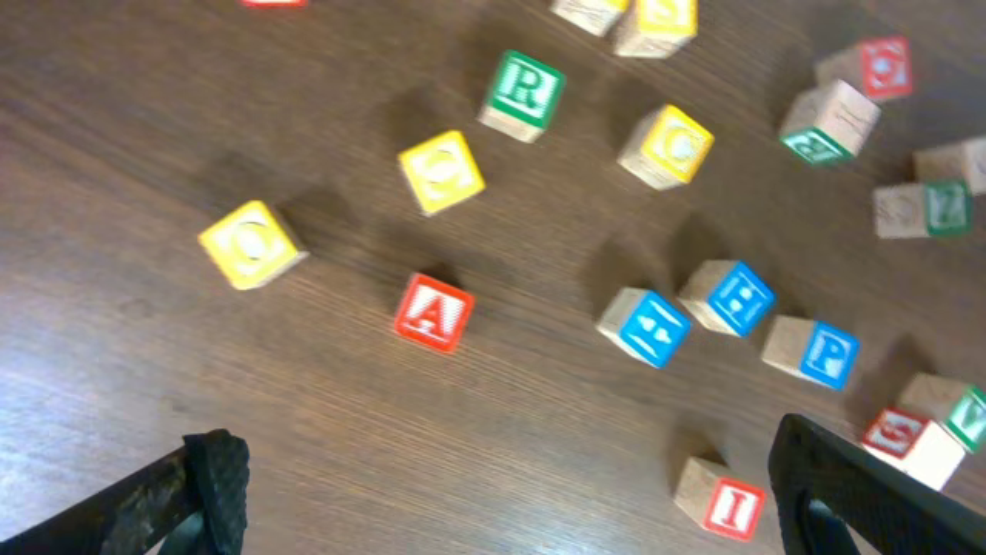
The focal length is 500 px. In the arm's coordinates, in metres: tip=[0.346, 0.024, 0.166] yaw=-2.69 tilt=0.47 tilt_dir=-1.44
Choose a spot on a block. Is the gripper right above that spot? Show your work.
Block: pixel (251, 245)
Where the gripper would land: (441, 345)
Error right in the image: about -0.086 m
Error up in the image: about 0.046 m
Image right, in the arm's axes = (cos(yaw), sin(yaw)) = (cos(-2.69), sin(-2.69)) = (-0.900, -0.436)
Image up, in the arm's axes = (-sin(yaw), cos(yaw)) = (0.436, -0.900)
Move = error right * image right + error up * image up = -0.086 * (-0.900, -0.436) + 0.046 * (0.436, -0.900) = (0.097, -0.004) m
New position = tip + move = (0.346, 0.024) + (0.097, -0.004) = (0.443, 0.020) m
Distance to move = sqrt(0.097^2 + (-0.004)^2) = 0.097 m
Lined up (within 0.02 m)? 0.097 >= 0.02, so no
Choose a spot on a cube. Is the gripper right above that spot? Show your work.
Cube: pixel (641, 322)
Where the gripper would land: (441, 345)
Error right in the image: about 0.102 m
Error up in the image: about 0.011 m
Image right, in the arm's axes = (cos(yaw), sin(yaw)) = (cos(-2.69), sin(-2.69)) = (-0.900, -0.436)
Image up, in the arm's axes = (-sin(yaw), cos(yaw)) = (0.436, -0.900)
Move = error right * image right + error up * image up = 0.102 * (-0.900, -0.436) + 0.011 * (0.436, -0.900) = (-0.087, -0.054) m
New position = tip + move = (0.346, 0.024) + (-0.087, -0.054) = (0.259, -0.030) m
Distance to move = sqrt((-0.087)^2 + (-0.054)^2) = 0.102 m
Lined up (within 0.02 m)? 0.102 >= 0.02, so no
